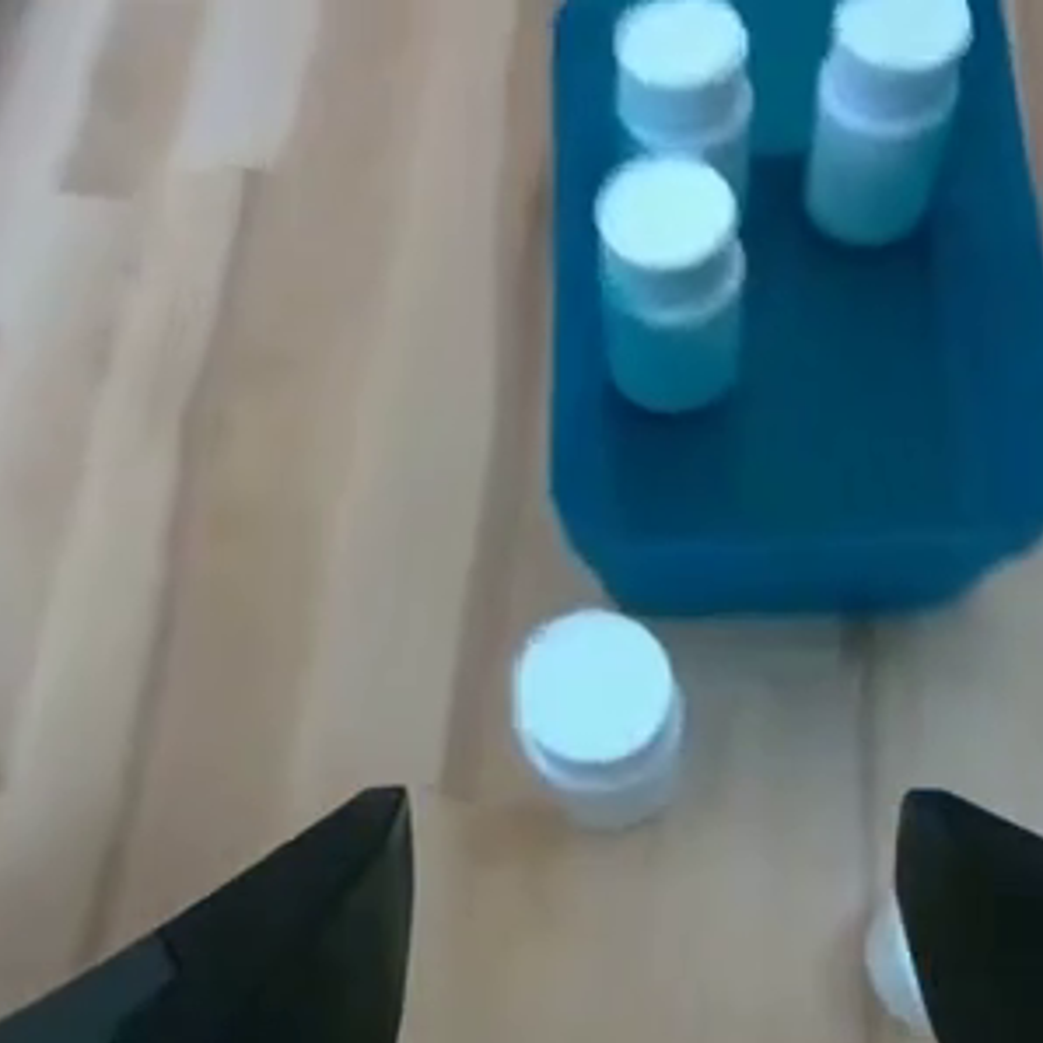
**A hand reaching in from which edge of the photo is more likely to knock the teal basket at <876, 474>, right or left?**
right

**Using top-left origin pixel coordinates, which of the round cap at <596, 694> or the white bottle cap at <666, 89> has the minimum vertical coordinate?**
the white bottle cap

